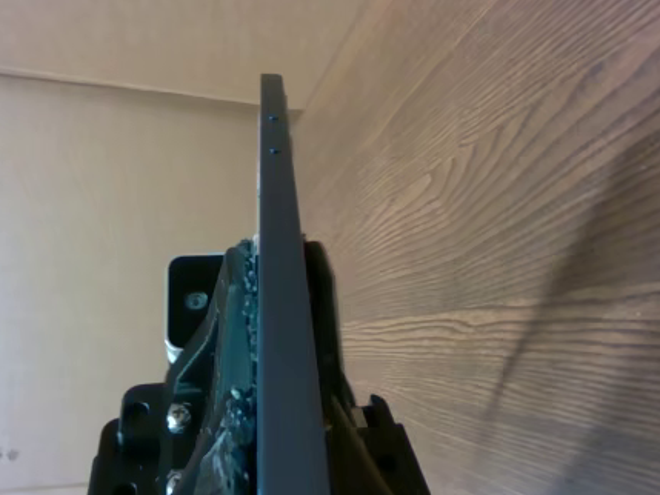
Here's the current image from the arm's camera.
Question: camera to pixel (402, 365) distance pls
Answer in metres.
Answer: 0.480

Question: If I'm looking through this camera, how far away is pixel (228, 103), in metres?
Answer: 0.945

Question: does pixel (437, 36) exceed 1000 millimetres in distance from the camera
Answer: Nope.

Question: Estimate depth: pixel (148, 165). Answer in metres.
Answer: 0.894

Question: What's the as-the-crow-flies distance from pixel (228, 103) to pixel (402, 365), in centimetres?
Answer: 66.0

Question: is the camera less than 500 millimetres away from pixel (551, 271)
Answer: Yep.

